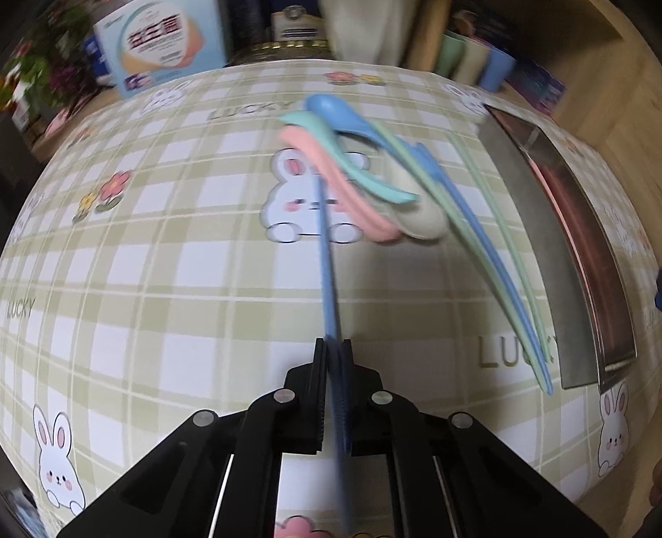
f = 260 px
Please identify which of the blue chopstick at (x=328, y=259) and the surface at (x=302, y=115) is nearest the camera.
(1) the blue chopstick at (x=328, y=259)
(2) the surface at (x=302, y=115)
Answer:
1
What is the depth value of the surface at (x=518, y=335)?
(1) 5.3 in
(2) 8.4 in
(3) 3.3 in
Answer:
1
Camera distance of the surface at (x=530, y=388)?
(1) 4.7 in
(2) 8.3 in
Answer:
1
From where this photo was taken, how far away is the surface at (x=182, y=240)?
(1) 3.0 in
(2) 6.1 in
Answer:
2
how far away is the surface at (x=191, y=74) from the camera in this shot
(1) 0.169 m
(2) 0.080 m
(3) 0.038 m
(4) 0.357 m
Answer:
4
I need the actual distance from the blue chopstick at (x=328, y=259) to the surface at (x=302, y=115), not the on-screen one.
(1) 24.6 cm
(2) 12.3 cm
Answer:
2
